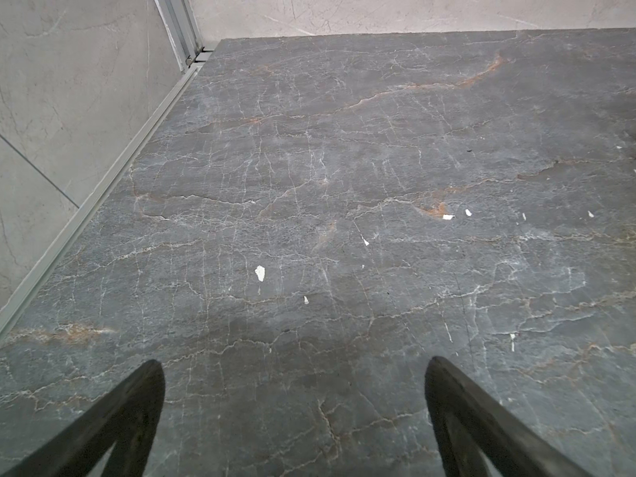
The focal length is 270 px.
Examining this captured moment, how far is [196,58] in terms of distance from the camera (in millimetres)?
397

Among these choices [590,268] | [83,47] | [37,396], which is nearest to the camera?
[37,396]

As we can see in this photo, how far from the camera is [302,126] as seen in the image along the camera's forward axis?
0.26 m

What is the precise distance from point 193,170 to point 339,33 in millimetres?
287

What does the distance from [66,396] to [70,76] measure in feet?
0.93

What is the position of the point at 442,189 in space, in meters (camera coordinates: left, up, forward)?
(-0.091, 0.035, 0.206)

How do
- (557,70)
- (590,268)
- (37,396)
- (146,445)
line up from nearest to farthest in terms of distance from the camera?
1. (146,445)
2. (37,396)
3. (590,268)
4. (557,70)

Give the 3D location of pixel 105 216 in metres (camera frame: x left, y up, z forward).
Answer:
(0.174, 0.017, 0.202)

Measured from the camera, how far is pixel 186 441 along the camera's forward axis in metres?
0.12

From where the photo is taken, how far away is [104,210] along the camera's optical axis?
207 mm

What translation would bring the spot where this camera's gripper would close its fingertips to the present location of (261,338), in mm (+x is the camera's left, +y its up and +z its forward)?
(23, -5, 56)

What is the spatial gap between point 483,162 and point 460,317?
0.411 feet

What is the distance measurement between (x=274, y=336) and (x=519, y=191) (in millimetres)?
194

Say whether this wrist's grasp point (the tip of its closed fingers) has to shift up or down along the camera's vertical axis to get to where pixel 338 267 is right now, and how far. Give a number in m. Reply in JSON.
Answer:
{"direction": "up", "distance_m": 0.031}

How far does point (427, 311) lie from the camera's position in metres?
0.16

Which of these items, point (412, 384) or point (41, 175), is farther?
point (41, 175)

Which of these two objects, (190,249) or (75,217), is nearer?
(190,249)

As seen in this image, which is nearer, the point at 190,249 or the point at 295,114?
the point at 190,249

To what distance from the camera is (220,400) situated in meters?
0.13

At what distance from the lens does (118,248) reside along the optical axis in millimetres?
186

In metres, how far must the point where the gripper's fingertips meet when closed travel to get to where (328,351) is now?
0.06

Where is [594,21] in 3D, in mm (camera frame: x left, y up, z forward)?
(-311, 230, 325)

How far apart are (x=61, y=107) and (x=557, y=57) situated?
514 mm

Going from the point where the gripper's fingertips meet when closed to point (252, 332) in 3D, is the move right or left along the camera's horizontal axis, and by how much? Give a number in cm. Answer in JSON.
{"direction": "left", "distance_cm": 2.9}

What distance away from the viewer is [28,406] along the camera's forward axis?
5.21 inches

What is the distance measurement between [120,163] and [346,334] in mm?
317

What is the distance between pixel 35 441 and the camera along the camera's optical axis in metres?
0.12
